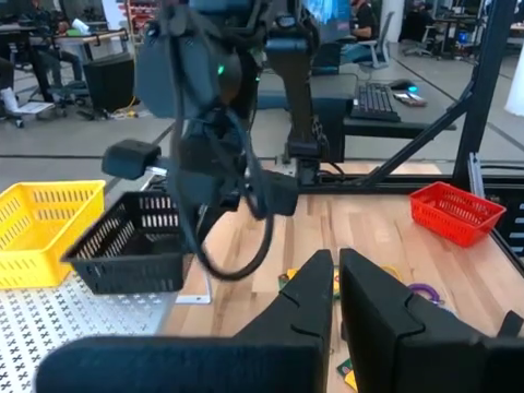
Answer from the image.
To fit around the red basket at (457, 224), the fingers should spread 15.6cm.
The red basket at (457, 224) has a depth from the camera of 64.2cm.
